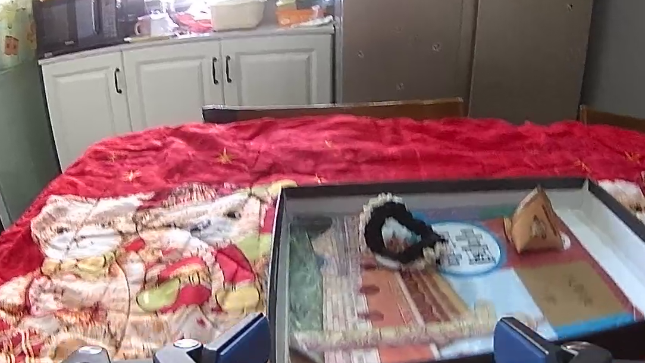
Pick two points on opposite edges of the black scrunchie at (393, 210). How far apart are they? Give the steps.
Physical size ≈ 5.3 cm
Opposite edges: (371, 214), (423, 256)
Size in the image = √((423 - 371)² + (256 - 214)²) = 67 px
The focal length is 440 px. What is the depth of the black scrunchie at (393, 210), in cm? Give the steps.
Depth = focal length × physical size / size in the image = 440 × 5.3 / 67 = 34.8 cm
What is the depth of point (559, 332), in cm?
28.7
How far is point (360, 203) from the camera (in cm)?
40.8
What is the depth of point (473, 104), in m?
1.519
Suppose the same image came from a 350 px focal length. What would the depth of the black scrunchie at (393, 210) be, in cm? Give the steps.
Depth = focal length × physical size / size in the image = 350 × 5.3 / 67 = 27.7 cm
